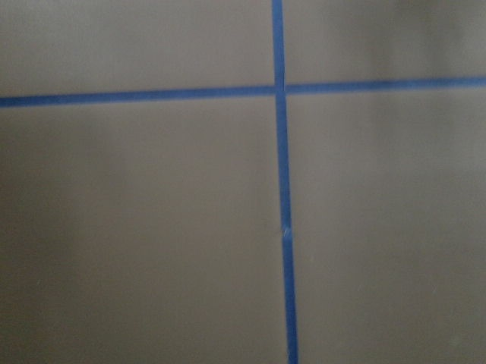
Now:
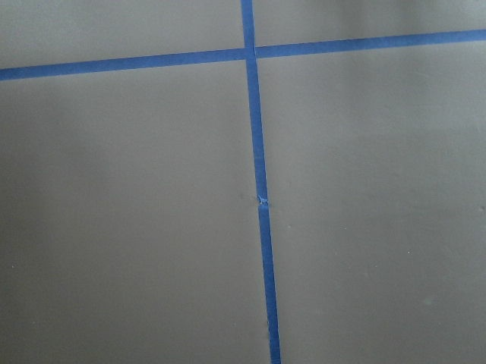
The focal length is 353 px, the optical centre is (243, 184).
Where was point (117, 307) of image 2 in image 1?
[152, 285]
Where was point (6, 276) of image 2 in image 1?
[45, 253]
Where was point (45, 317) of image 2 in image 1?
[83, 294]
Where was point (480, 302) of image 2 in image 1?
out of view
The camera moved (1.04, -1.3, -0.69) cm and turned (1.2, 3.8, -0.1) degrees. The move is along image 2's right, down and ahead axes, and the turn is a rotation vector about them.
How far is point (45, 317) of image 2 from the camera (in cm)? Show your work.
Same point in image 1: (83, 294)
Lens distortion: small
With the camera's turn undone = (83, 294) rotated by (-1.2, -3.8, 0.1) degrees = (52, 306)
Shift in y = 306 - 317 = -11 px
Pixels from centre = 306 - 184 = 122 px
Depth = (focal length * move down - pixels from centre * move ahead) / shift = (353 * (-1.3) - 122 * (-0.69)) / (-11) = (-458.9 - (-84.18)) / (-11) = -374.72 / (-11) = 34.1 cm
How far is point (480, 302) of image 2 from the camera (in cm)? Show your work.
Same point in image 1: out of view, so can't triangulate
Depth ~ 34.1 cm
